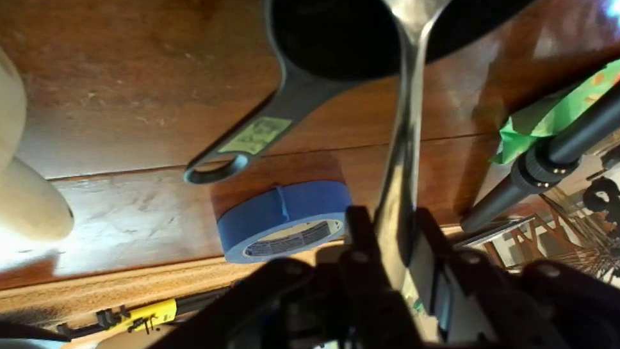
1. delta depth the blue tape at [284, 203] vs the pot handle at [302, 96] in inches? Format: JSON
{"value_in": 7.2}
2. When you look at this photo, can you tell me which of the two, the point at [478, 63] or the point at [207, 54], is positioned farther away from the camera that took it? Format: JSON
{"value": "point at [478, 63]"}
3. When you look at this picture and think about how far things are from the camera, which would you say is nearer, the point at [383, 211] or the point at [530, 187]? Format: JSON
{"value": "point at [383, 211]"}
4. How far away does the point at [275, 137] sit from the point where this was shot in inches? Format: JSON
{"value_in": 6.1}
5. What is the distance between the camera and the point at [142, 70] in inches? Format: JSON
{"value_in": 6.8}
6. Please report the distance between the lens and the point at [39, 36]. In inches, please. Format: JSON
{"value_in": 5.7}
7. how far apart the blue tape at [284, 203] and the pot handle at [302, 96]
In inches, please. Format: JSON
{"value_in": 7.4}
